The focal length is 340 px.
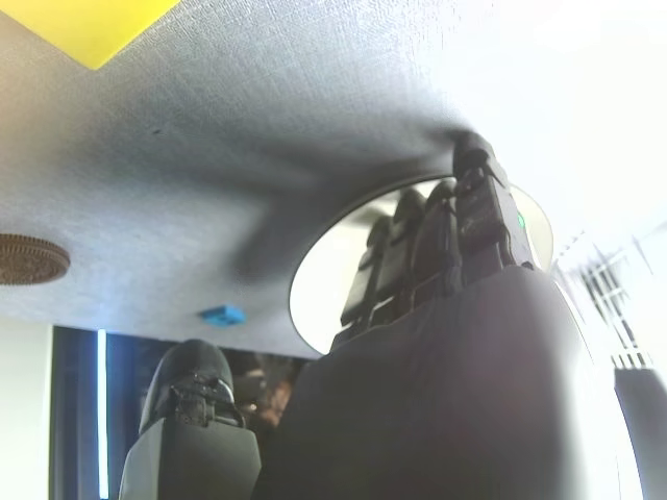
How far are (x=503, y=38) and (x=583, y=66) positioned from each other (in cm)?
4.6

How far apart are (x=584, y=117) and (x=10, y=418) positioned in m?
0.61

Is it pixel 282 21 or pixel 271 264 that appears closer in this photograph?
pixel 282 21

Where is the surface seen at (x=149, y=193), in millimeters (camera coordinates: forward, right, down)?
(145, -88, -31)

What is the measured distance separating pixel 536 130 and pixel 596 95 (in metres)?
0.03

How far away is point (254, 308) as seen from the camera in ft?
1.06

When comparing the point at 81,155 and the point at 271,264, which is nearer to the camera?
the point at 81,155

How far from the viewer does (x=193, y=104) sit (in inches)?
4.30

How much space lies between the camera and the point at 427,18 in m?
0.10

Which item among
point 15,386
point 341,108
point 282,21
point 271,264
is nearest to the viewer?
point 282,21

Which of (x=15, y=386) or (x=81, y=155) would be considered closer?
(x=81, y=155)

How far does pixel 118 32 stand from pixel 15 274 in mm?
156

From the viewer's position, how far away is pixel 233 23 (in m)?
0.09

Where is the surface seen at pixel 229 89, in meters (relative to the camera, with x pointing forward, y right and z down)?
(0.108, -0.040, -0.056)

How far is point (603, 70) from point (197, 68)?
158 millimetres

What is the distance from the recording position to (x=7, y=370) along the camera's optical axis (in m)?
0.40

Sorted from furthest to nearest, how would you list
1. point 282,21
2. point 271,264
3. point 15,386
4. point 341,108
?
point 15,386
point 271,264
point 341,108
point 282,21

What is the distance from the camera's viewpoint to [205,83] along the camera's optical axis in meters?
0.10

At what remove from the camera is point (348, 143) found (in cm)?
14.5

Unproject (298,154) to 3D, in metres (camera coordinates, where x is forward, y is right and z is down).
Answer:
(0.144, -0.024, -0.047)

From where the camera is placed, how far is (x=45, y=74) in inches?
3.42

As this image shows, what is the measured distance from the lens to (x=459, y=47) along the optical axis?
0.12 meters

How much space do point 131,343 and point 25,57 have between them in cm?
58.0
